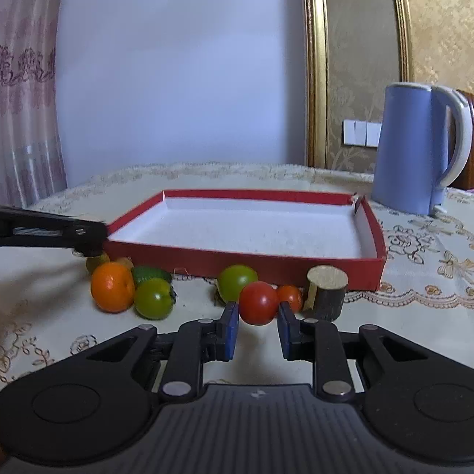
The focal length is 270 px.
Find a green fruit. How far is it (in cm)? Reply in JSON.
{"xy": [234, 277], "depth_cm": 22.2}
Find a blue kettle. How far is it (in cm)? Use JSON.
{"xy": [413, 173], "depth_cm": 40.5}
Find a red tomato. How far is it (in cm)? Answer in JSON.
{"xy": [257, 302], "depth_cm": 14.2}
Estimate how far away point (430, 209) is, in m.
0.420
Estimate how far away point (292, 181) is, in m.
0.610
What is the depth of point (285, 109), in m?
0.985
